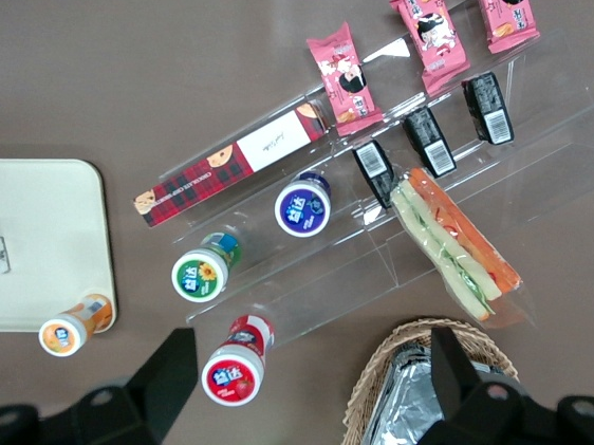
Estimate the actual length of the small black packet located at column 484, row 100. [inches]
around 2.9 inches
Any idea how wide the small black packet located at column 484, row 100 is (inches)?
around 1.4 inches
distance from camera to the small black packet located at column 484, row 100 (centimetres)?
around 40.7 centimetres
